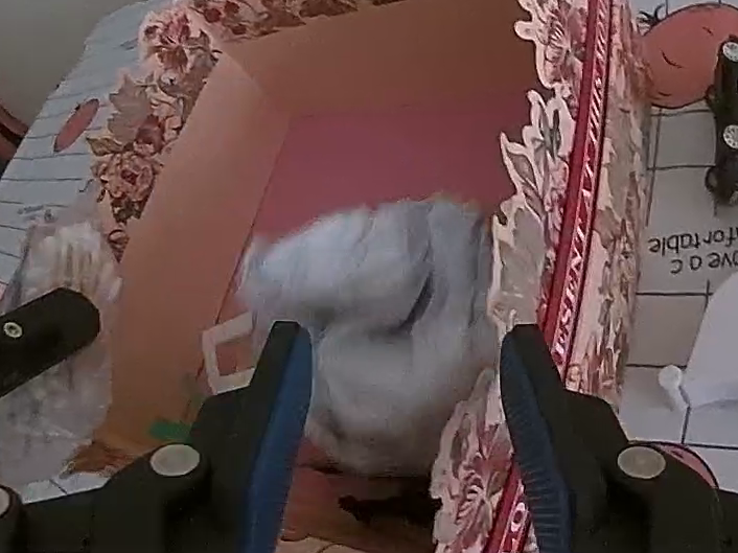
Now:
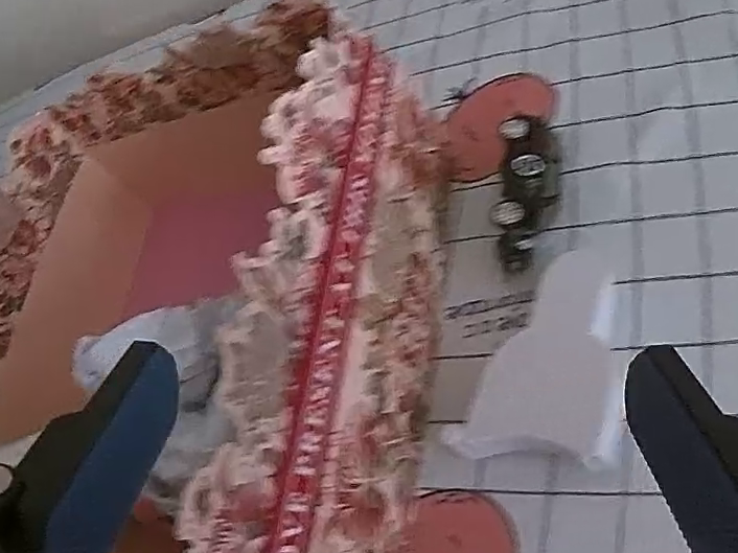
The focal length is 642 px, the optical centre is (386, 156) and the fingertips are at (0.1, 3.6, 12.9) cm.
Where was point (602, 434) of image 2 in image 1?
out of view
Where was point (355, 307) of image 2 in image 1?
[595, 220]
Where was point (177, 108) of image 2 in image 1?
[347, 0]
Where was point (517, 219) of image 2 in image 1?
out of view
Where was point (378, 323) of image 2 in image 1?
[610, 243]
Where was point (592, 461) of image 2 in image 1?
out of view
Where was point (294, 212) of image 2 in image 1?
[548, 99]
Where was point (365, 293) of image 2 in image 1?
[603, 205]
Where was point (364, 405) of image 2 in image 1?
[597, 335]
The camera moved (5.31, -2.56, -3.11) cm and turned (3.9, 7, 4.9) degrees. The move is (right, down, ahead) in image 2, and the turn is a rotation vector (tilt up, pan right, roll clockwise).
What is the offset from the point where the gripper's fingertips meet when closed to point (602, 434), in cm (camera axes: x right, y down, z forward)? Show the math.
Match in image 1: out of view, so can't triangulate
Depth by eye ≈ 19.9 cm
Right of the camera ≈ 7.5 cm
Down from the camera ≈ 9.6 cm
From the fingertips = (right, down, depth) − fingertips = (7.5, 9.6, 19.9) − (0.1, 3.6, 12.9) = (7.4, 6.0, 7.0) cm
If I closed now, would that point be between the fingertips? no
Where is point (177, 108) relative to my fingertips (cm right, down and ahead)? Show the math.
Match in image 1: (347, 0)
Lens distortion: too large to triangulate
Depth by eye ≈ 34.1 cm
Right of the camera ≈ -11.6 cm
Down from the camera ≈ -2.7 cm
From the fingertips = (right, down, depth) − fingertips = (-11.6, -2.7, 34.1) − (0.1, 3.6, 12.9) = (-11.7, -6.3, 21.2) cm
If I closed now, would that point be between the fingertips? no
